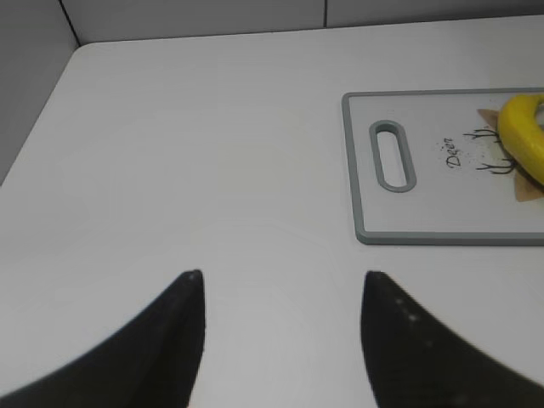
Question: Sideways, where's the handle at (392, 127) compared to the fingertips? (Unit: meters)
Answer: right 0.135 m

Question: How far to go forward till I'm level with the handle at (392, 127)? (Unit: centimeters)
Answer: around 39.2 cm

